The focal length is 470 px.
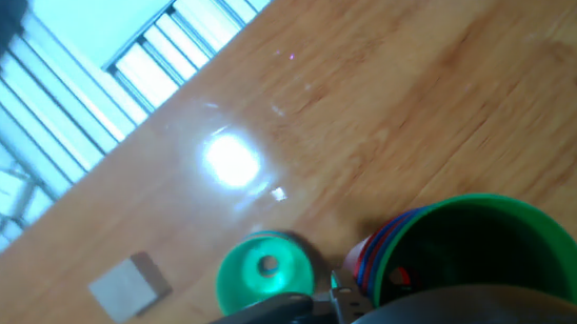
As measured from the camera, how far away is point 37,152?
0.511 metres

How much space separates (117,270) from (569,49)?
0.520 metres

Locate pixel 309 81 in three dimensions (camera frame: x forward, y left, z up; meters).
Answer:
(0.516, -0.022, 0.087)

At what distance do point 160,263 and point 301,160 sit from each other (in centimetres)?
18.6

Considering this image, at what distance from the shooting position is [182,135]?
512 millimetres

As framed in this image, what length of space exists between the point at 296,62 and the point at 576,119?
30.5 centimetres

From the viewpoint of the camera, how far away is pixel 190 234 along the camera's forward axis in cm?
50.5

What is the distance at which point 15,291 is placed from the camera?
49.7 cm

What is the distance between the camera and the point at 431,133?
0.515 metres

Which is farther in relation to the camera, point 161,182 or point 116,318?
point 161,182

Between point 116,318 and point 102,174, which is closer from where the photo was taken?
point 116,318

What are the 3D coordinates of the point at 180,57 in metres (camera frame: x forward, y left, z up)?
(0.519, 0.118, 0.114)

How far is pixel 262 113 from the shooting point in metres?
0.514

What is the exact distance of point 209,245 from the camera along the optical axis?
50.5cm

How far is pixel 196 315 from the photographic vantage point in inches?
19.69

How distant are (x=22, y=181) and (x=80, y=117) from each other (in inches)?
3.48

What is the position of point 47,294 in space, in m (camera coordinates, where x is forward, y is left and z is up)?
(0.498, 0.254, -0.140)

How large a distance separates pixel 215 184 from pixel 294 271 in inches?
5.03

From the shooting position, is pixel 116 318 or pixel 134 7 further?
pixel 134 7

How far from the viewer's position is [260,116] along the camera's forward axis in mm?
514

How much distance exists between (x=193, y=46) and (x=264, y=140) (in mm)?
129
